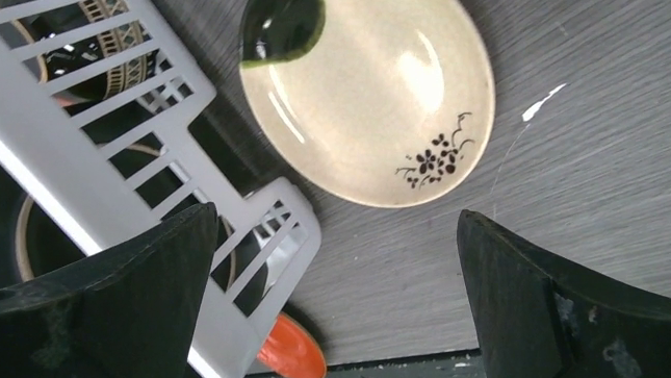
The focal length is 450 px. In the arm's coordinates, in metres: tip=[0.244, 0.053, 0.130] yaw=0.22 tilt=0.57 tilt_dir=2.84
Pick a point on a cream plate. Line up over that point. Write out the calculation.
Cream plate: pixel (366, 72)
Going straight down, the gripper lands at: (448, 87)
Error right in the picture ≈ -0.048 m
Error up in the picture ≈ -0.002 m
Picture right, in the arm's axes = (cos(yaw), sin(yaw)) = (cos(0.22), sin(0.22)) = (0.976, 0.218)
Picture up, in the arm's axes = (-sin(yaw), cos(yaw)) = (-0.218, 0.976)
Move = error right * picture right + error up * picture up = -0.048 * (0.976, 0.218) + (-0.002) * (-0.218, 0.976) = (-0.046, -0.012) m
Target = tip + move = (0.244, 0.053) + (-0.046, -0.012) = (0.198, 0.041) m
Distance to move = sqrt((-0.046)^2 + (-0.012)^2) = 0.048 m
Lined up already (within 0.02 m)? 0.048 >= 0.02, so no
